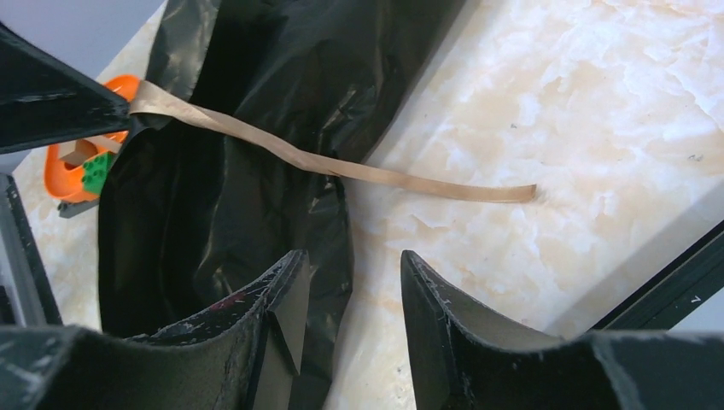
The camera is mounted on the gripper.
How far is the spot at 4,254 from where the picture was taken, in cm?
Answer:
approx. 42.1 centimeters
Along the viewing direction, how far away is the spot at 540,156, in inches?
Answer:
approx. 9.5 inches
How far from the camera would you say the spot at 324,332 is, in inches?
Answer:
approx. 8.9 inches
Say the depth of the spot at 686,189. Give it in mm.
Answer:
approx. 206 millimeters
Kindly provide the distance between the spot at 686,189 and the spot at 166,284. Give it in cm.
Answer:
approx. 29.6 centimeters
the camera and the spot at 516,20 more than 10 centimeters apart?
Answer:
yes
